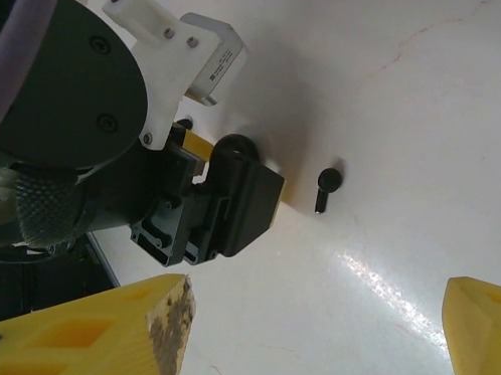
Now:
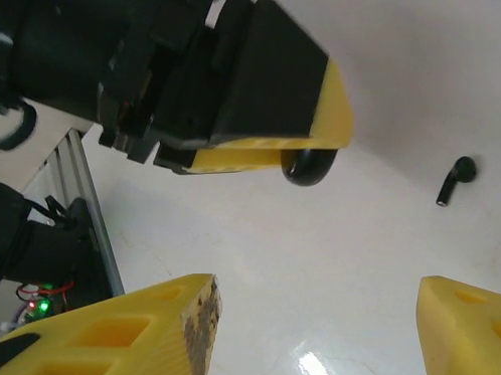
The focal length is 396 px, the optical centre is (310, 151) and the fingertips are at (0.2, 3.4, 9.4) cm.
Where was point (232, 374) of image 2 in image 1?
[212, 362]
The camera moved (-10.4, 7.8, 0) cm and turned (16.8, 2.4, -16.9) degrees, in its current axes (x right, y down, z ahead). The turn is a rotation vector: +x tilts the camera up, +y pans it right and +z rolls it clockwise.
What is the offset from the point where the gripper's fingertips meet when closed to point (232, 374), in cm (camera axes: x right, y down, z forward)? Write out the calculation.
Match in image 1: (212, 362)
Lens distortion: small
Without the rotation = (212, 362) rotated by (-16.8, -2.4, 16.9) degrees = (78, 493)
Parallax in x = 78 − 232 = -154 px
Pixels from centre = 78 − 310 = -232 px
Depth = (focal length × move right − pixels from centre × move ahead) / parallax = (396 × (-10.4) − (-232) × 0) / (-154) = (-4118.4 − 0) / (-154) = -4118.4 / (-154) = 26.7 cm
Right of the camera ≈ -5.3 cm
Down from the camera ≈ 15.2 cm
Offset = (right, down, depth) − fingertips = (-5.3, 15.2, 26.7) − (0.2, 3.4, 9.4) = (-5.5, 11.8, 17.3) cm
Would the fingertips close on that exact spot? no
